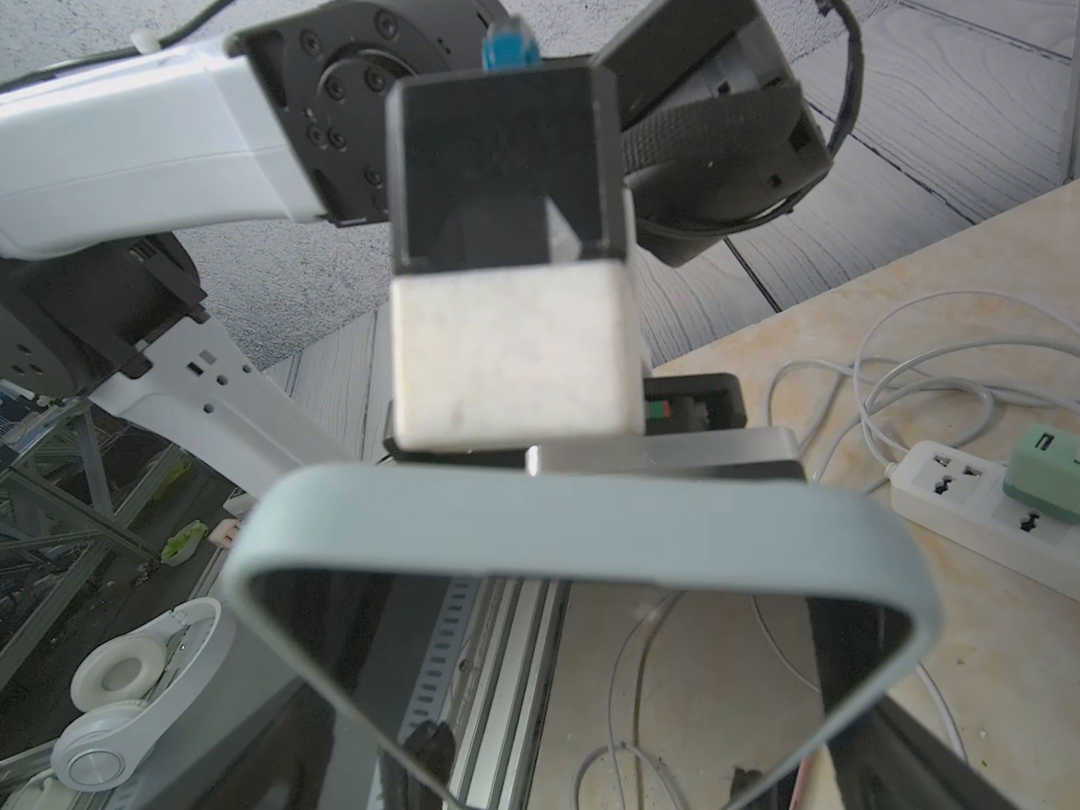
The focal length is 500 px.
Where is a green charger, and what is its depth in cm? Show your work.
Location: (1052, 483)
Opposite edges: (1041, 511), (1072, 434)
Span in pixels = √((1072 − 1041)² + (511 − 434)²) = 83 px
Real span ≈ 4.7 cm
Distance = focal length × real span ÷ span in pixels = 500 × 4.7 ÷ 83 = 28.3 cm
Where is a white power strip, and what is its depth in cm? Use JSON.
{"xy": [949, 496], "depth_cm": 33.7}
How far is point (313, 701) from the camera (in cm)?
8.3
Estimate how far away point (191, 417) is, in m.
0.29
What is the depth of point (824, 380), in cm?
48.7
